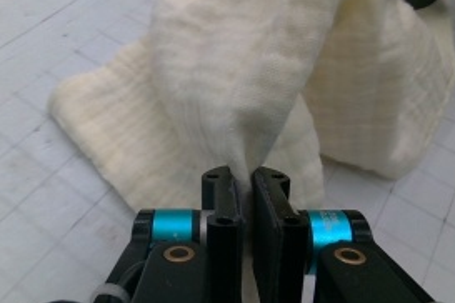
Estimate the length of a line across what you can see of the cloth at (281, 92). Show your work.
Real span ~ 19.8 cm
Edges: (52, 97), (450, 90)
Span in pixels = sqrt((450 - 52)**2 + (97 - 90)**2) = 398 px
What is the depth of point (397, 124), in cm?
15.1
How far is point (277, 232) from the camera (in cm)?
7.6
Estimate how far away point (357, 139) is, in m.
0.155
